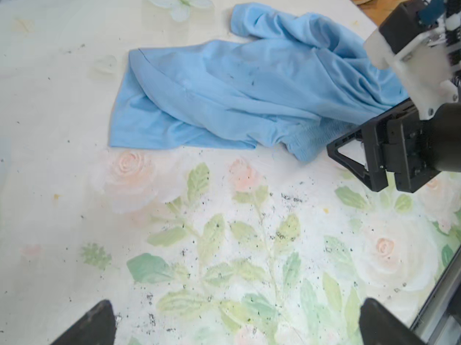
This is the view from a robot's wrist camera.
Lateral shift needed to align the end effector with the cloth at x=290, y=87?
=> 8cm right
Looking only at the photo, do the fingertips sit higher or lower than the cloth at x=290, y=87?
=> lower
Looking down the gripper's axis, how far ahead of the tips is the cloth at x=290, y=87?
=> approximately 33cm
